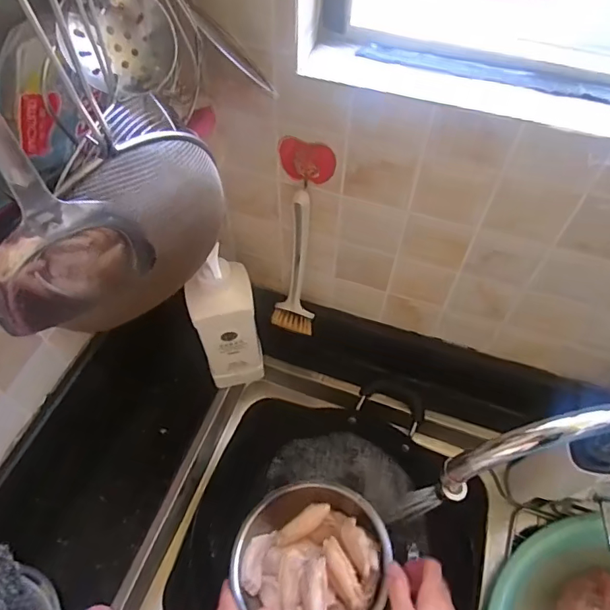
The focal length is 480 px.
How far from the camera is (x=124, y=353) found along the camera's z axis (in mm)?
722

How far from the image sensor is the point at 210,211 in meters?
0.375

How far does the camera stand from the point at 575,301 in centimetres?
54.2

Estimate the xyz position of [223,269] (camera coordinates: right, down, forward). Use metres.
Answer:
(-0.095, -0.042, 0.563)

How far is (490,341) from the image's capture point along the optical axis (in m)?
0.655

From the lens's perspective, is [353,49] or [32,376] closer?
[353,49]

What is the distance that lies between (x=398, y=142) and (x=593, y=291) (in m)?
0.268

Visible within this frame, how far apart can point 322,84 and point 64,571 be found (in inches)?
26.62

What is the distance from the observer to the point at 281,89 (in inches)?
17.77

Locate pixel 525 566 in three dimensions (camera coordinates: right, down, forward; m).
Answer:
(0.281, 0.334, 0.629)

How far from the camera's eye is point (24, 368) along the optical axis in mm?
572

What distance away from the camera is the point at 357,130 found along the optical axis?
0.464 meters

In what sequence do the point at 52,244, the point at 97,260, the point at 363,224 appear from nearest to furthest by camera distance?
the point at 52,244, the point at 97,260, the point at 363,224

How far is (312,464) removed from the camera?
737 mm

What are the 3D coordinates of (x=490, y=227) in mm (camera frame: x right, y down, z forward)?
(191, -81, 499)

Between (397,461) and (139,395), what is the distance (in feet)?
1.321

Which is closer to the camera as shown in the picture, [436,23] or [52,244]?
[52,244]

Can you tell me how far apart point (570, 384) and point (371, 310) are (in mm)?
287

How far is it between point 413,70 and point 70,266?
34.0 centimetres

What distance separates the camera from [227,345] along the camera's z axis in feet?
2.126

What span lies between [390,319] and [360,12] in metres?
0.443

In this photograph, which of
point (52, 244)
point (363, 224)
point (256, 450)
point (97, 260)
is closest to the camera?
point (52, 244)

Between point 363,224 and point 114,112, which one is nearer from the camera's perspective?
point 114,112
